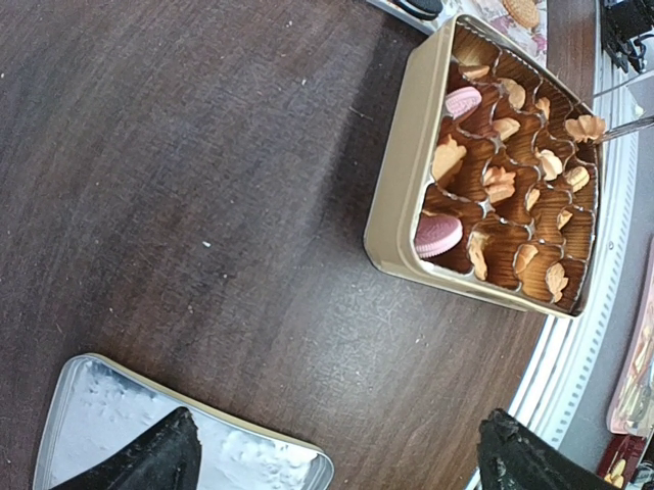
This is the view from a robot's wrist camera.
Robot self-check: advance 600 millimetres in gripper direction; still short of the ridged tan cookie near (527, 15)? No
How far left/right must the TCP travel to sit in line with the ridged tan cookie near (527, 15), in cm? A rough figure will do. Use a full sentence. To line the gripper up with the ridged tan cookie near (527, 15), it needs to move 20 centimetres right.
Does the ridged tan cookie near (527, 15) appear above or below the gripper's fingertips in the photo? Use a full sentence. In the photo, the ridged tan cookie near (527, 15) is above the gripper's fingertips.
